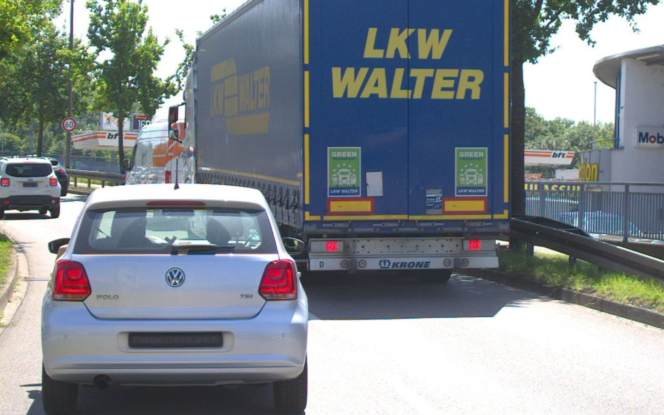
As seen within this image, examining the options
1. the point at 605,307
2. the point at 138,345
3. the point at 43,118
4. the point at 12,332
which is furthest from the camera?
the point at 43,118

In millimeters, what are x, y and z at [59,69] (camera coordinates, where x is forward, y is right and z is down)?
(70184, -12182, -6160)

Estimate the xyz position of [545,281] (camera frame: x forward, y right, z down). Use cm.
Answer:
(2011, 273, 94)

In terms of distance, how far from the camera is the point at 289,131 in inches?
812

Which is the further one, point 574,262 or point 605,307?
point 574,262

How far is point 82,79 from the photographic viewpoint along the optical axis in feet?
229

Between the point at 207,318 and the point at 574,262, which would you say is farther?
the point at 574,262

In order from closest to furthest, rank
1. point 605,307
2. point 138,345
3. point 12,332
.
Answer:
point 138,345, point 12,332, point 605,307

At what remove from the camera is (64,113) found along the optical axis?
226 ft

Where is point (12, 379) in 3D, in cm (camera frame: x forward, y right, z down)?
(1165, -237, 126)

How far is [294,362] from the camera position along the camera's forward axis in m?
9.34

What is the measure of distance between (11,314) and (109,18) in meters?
42.9

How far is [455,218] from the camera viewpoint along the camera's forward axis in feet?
61.3

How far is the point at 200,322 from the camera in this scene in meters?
9.26

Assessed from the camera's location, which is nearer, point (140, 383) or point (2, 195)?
point (140, 383)

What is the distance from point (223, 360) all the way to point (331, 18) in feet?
31.8

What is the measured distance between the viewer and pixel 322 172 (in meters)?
18.4

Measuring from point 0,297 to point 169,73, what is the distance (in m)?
43.3

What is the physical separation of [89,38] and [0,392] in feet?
185

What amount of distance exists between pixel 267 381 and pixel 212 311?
52 centimetres

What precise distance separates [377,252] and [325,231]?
758 mm

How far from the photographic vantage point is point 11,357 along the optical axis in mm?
12950

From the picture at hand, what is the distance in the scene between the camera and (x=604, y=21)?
24280 mm
